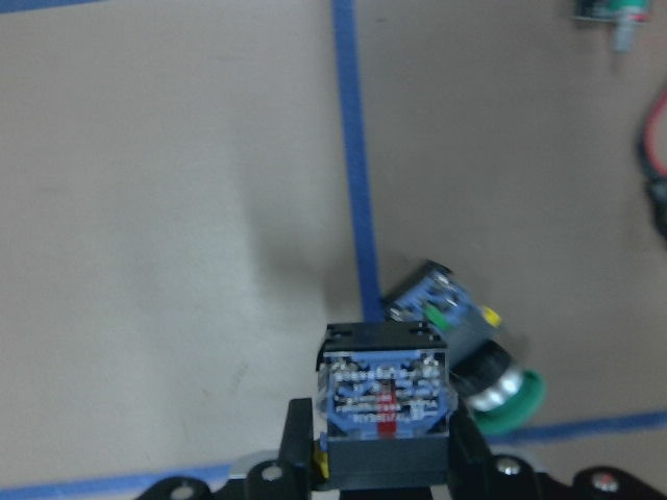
Find the depth of the spot at pixel (335, 398). Reply in plain English. The camera is 12.9 centimetres from the spot at pixel (335, 398).
How far is it from the spot at pixel (519, 216) over to the spot at pixel (121, 482)? Reply in plain English. Roughly 25.3 centimetres in a straight line.
If I drew a straight line from the spot at pixel (335, 398) to the spot at pixel (367, 195), how long would it be? Reply in plain English. Close to 13.2 centimetres.
how far away is the spot at pixel (133, 321) from the camera in this shot
Reply in plain English. I'd estimate 24.7 centimetres.
What is the depth value of the spot at pixel (367, 195)? Reply in plain English. It's about 24.1 centimetres away.
i need the depth for the spot at pixel (644, 273)
Reply in plain English. It's 25.1 centimetres away.
Between the spot at pixel (644, 273) and the spot at pixel (133, 321), how far is it? Reply in plain English. My estimate is 26.5 centimetres.
